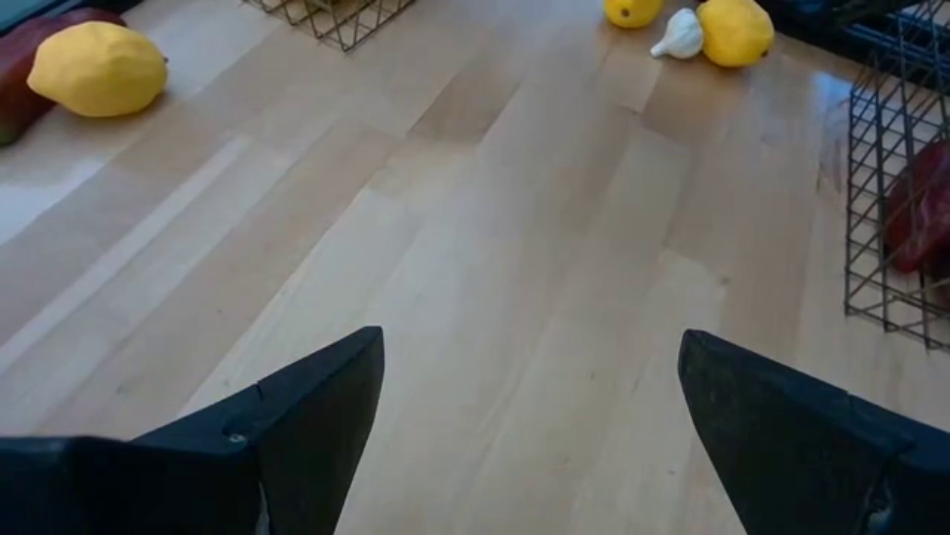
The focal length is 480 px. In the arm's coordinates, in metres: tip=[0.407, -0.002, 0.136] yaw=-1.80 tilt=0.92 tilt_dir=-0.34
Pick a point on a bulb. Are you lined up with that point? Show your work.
Bulb: pixel (682, 33)
Going straight down, the gripper lands at: (460, 471)
Gap right in the picture ~ 0.170 m
Gap up in the picture ~ 0.329 m
Picture right, in the arm's axes = (cos(yaw), sin(yaw)) = (cos(-1.80), sin(-1.80)) = (-0.227, -0.974)
Picture up, in the arm's axes = (-sin(yaw), cos(yaw)) = (0.974, -0.227)
Move = gap right * picture right + gap up * picture up = 0.170 * (-0.227, -0.974) + 0.329 * (0.974, -0.227) = (0.282, -0.240) m
Goal = tip + move = (0.407, -0.002) + (0.282, -0.240) = (0.689, -0.242) m
Distance to move = sqrt(0.282**2 + (-0.240)**2) = 0.370 m
Lined up (within 0.02 m)? 0.370 >= 0.02, so no
